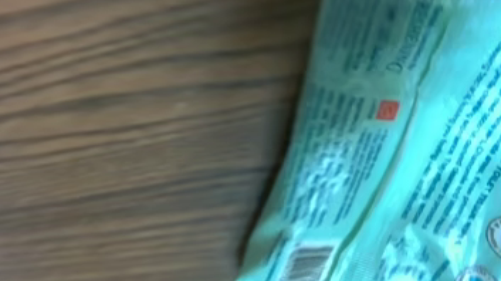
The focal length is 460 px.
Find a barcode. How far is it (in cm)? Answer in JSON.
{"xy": [300, 278], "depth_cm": 15.6}
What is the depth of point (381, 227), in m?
0.142
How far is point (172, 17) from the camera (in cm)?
13.5
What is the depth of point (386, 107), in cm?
12.5
